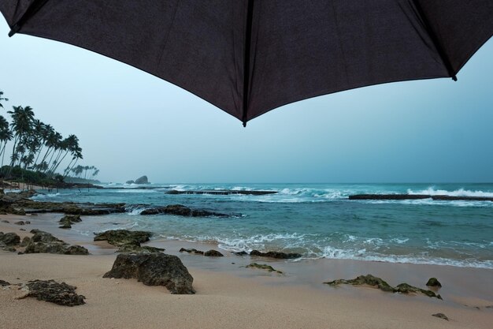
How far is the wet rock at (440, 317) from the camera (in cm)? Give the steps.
Opposite edges: (432, 314), (449, 319)
Actual size ~ 31.2 cm
Apparent size = sqrt((449 - 432)**2 + (319 - 314)**2) = 18 px
Focal length ~ 290 px
Depth = focal length * actual size / apparent size = 290 * 31.2 / 18 = 502.7 cm
